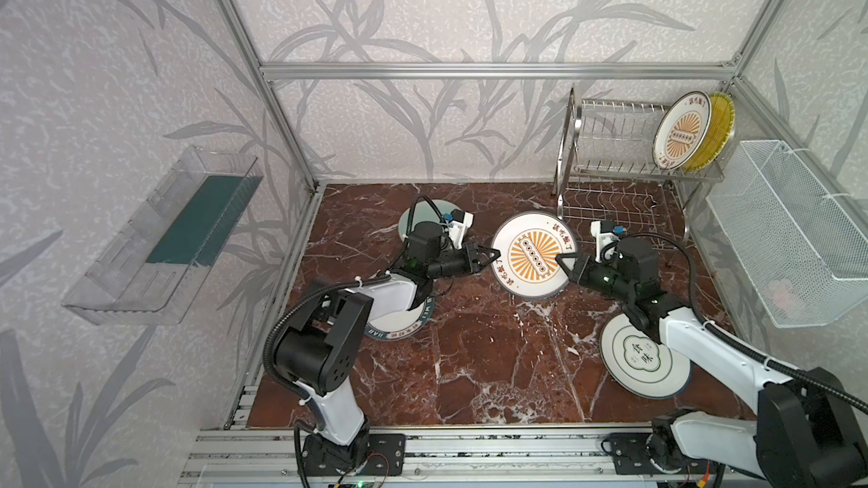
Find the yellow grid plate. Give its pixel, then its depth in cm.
(723, 113), 80.7 cm
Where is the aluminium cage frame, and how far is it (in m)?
(268, 71), 0.961 m
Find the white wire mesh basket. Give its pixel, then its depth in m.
(822, 273), 0.612 m
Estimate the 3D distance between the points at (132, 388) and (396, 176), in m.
0.821
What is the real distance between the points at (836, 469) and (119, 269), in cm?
100.3
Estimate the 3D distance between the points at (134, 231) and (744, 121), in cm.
132.8
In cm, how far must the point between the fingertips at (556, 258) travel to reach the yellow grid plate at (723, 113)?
46.4
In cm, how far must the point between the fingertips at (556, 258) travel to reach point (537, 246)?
5.0
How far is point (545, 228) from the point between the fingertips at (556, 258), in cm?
7.2
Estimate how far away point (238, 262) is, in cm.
92.1
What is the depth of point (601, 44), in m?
0.945
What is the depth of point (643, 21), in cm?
90.4
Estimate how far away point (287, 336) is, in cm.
49.8
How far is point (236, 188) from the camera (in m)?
0.717
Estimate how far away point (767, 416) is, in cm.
43.1
